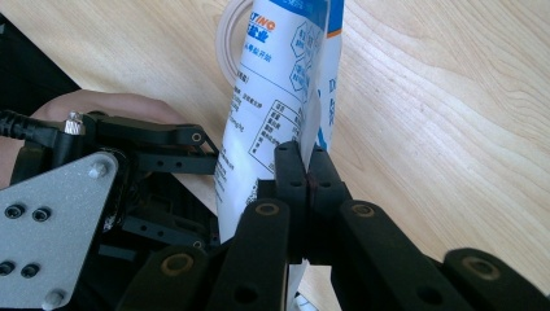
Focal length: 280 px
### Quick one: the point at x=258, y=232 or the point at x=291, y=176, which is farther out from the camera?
The point at x=291, y=176.

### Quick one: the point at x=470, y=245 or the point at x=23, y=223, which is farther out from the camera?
The point at x=470, y=245.

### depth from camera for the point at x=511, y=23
About 26.1 cm.

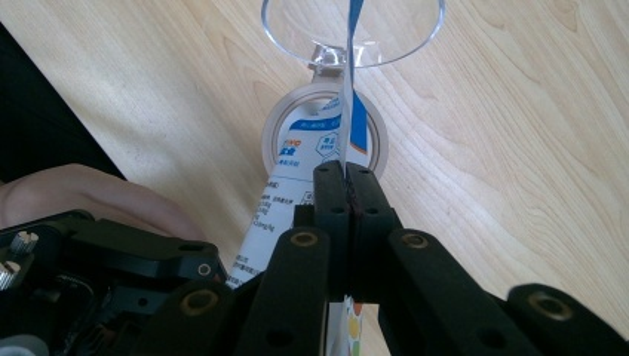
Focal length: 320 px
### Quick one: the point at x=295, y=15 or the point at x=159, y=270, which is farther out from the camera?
The point at x=295, y=15.

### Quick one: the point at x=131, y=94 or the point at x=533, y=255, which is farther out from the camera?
The point at x=533, y=255.

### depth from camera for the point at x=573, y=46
About 31.3 cm.

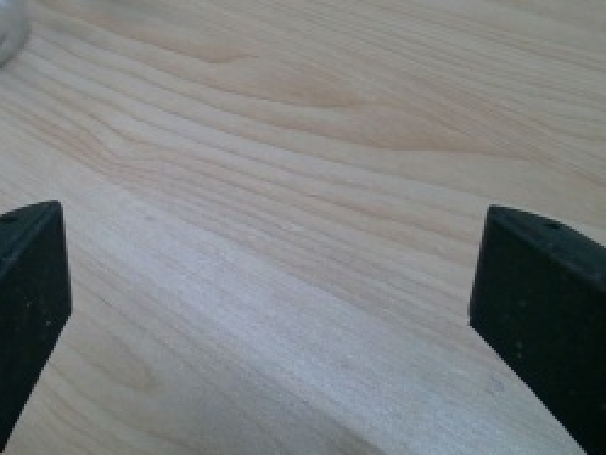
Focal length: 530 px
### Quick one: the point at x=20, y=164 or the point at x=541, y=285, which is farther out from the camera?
The point at x=20, y=164.

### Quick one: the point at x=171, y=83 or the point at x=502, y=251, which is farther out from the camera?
The point at x=171, y=83.

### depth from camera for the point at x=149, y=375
About 13.0 cm.

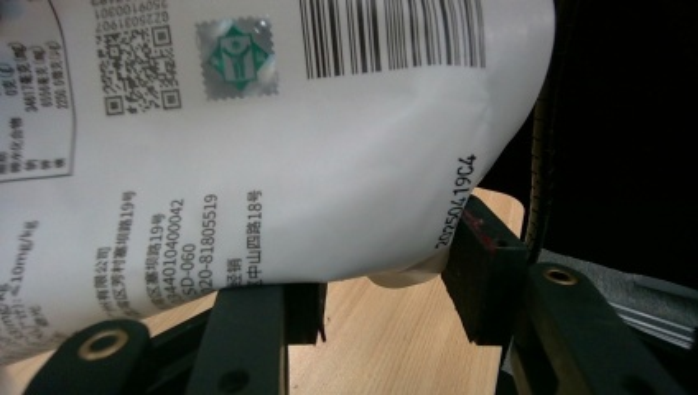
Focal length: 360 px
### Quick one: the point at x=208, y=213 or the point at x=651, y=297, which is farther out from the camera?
The point at x=651, y=297.

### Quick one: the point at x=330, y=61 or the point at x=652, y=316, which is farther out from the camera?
The point at x=652, y=316.

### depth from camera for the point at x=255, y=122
About 6.3 cm.

